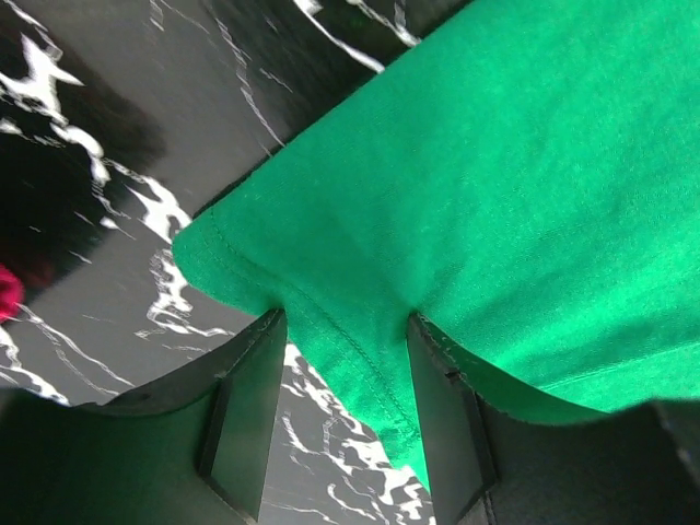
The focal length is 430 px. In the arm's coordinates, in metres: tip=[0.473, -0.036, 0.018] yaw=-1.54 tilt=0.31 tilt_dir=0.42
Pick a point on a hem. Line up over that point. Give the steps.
Hem: pixel (360, 361)
Spot straight below the gripper: (348, 309)
Error right in the image: about 0.004 m
Error up in the image: about -0.026 m
Image right, in the arm's axes = (cos(yaw), sin(yaw)) = (cos(-1.54), sin(-1.54)) = (0.031, -1.000)
Image up, in the arm's axes = (-sin(yaw), cos(yaw)) = (1.000, 0.031)
Move = error right * image right + error up * image up = 0.004 * (0.031, -1.000) + (-0.026) * (1.000, 0.031) = (-0.026, -0.005) m
Goal = tip + move = (0.473, -0.036) + (-0.026, -0.005) = (0.447, -0.041) m
Distance to move = sqrt((-0.026)^2 + (-0.005)^2) = 0.026 m
Already lined up (within 0.02 m)? 0.026 >= 0.02, so no
